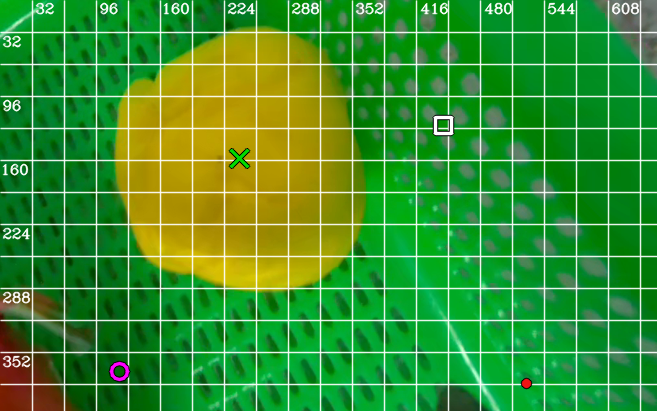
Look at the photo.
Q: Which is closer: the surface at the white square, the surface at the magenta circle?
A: surface at the white square
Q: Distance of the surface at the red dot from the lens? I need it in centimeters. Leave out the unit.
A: 18.0
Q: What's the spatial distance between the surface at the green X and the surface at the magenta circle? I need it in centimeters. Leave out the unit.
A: 10.0
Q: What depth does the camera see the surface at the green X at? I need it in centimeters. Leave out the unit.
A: 13.6
